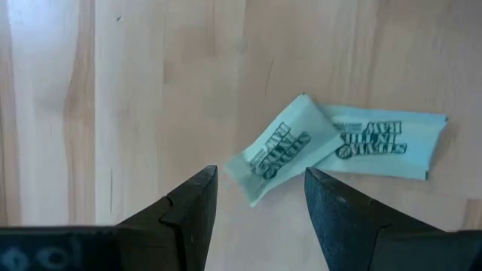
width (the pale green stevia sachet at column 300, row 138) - 3.0 cm
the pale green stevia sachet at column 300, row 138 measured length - 5.8 cm
